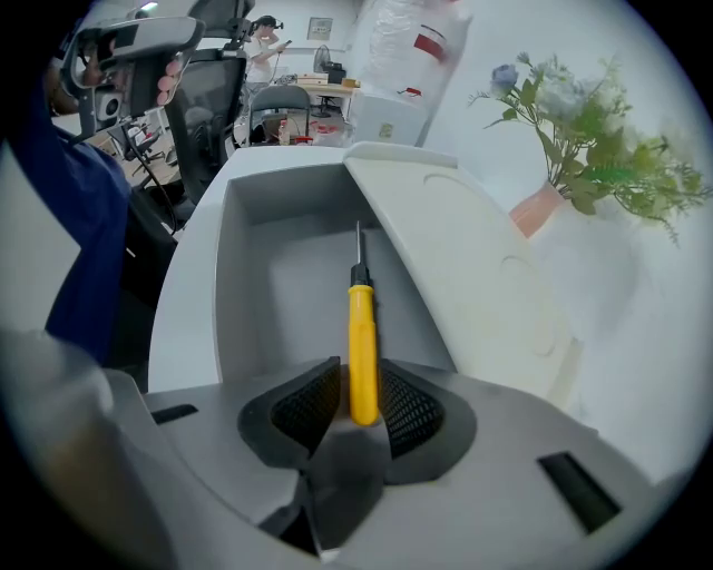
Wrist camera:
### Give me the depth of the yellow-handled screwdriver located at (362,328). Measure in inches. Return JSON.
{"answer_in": 4.7}

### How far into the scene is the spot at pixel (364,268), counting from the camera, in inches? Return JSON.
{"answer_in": 5.5}

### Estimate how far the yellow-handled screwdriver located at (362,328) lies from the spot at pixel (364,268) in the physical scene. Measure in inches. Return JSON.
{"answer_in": 1.9}

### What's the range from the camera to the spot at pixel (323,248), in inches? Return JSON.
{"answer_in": 6.0}

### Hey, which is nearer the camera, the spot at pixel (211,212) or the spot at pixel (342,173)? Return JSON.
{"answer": "spot at pixel (342,173)"}

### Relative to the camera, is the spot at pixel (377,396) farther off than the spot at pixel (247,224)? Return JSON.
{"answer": false}

